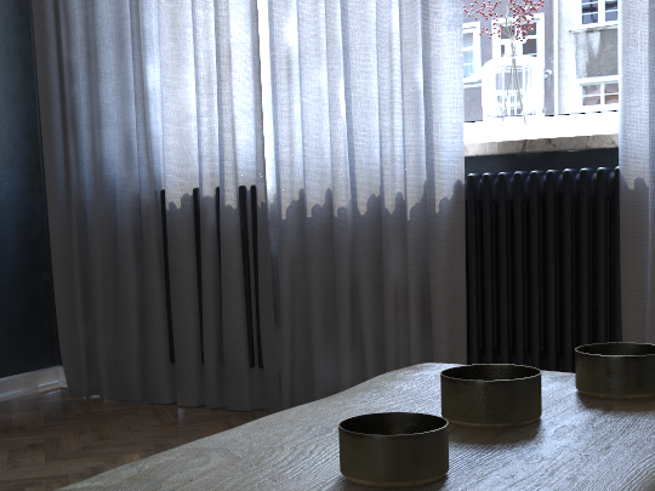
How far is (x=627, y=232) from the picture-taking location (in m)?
2.87

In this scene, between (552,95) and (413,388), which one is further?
(552,95)

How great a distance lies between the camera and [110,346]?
3.83 m

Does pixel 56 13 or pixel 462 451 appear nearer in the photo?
pixel 462 451

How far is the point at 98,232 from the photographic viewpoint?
378cm

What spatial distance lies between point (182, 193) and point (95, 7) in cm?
74

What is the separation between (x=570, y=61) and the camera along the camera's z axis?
3.32m

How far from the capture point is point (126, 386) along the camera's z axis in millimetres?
3753

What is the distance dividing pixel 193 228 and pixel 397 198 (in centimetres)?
78

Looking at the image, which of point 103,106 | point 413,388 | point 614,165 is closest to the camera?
point 413,388

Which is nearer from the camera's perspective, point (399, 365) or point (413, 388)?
point (413, 388)

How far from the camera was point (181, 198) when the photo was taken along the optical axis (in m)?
3.59

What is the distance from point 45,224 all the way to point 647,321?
2.34 meters

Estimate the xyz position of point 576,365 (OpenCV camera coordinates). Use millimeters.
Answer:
(195, 95, 850)

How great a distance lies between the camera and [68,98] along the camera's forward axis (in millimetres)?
3830

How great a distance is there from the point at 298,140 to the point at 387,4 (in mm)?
495

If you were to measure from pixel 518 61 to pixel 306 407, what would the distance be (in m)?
2.49

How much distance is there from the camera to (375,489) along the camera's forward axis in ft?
1.94

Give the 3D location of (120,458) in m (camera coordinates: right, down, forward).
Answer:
(-0.57, 0.59, 2.93)

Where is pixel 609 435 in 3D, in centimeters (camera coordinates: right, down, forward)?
(18, 12, 70)

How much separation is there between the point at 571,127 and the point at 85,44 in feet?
5.45

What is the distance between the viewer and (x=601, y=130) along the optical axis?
3266 millimetres

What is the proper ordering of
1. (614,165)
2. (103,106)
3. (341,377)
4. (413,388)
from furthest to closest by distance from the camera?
(103,106) > (341,377) > (614,165) > (413,388)
